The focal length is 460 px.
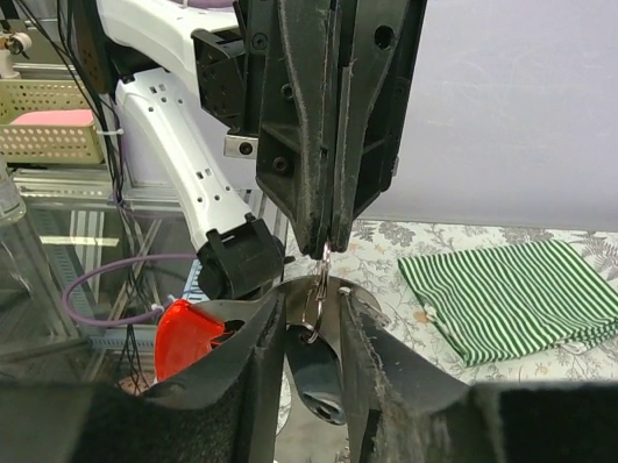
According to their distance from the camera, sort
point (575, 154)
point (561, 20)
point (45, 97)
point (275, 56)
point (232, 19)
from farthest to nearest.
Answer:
point (45, 97)
point (575, 154)
point (561, 20)
point (232, 19)
point (275, 56)

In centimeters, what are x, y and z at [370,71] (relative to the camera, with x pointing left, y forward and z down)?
(-2.1, 15.6, -5.4)

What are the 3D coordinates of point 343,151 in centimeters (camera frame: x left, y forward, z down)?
(-1.1, 14.3, -2.5)

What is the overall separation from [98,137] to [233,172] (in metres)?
0.253

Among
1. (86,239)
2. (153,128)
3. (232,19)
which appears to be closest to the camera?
(232,19)

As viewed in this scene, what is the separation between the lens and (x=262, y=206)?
0.763 metres

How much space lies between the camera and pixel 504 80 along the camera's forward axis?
0.684 meters

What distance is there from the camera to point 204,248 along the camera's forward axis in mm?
477

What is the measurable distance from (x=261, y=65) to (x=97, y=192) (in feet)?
2.274

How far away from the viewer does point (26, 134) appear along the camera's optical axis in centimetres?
84.3

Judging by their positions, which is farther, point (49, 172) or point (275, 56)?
point (49, 172)

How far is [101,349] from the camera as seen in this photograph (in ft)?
1.776

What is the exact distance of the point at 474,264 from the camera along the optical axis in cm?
67.1

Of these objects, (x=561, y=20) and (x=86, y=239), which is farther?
(x=86, y=239)

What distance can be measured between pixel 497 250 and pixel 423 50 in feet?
1.049

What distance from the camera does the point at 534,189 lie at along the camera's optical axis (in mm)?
796

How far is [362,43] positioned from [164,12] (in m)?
0.270

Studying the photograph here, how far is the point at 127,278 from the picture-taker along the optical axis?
25.14 inches

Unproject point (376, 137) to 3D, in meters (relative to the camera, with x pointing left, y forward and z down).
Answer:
(-0.029, 0.194, -0.040)

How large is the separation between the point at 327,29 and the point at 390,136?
0.058 metres

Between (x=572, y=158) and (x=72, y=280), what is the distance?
804mm

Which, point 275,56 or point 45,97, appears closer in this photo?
point 275,56

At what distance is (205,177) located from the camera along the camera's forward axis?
0.483 metres
